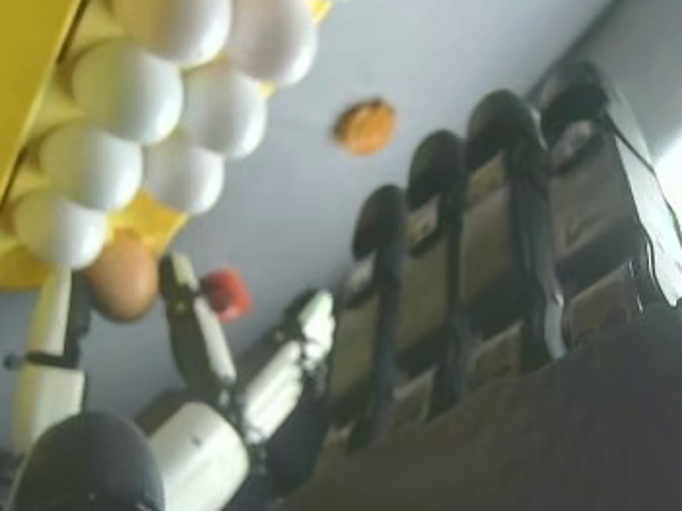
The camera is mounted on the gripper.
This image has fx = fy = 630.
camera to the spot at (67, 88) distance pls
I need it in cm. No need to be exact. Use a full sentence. The estimated depth of the spot at (67, 88) from the camera is 28 centimetres.
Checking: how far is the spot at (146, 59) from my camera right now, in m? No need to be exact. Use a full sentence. The estimated depth of the spot at (146, 59) from the camera is 0.25 metres.
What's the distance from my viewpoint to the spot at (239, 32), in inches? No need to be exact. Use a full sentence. The estimated depth of the spot at (239, 32) from the camera is 10 inches.
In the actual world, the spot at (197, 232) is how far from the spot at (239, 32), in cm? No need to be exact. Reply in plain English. Straight-line distance, the spot at (197, 232) to the spot at (239, 32): 22 centimetres.
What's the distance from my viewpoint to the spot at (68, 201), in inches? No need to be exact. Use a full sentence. From where the picture was taken, the spot at (68, 201) is about 13 inches away.
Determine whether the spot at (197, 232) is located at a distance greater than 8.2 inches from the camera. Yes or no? Yes
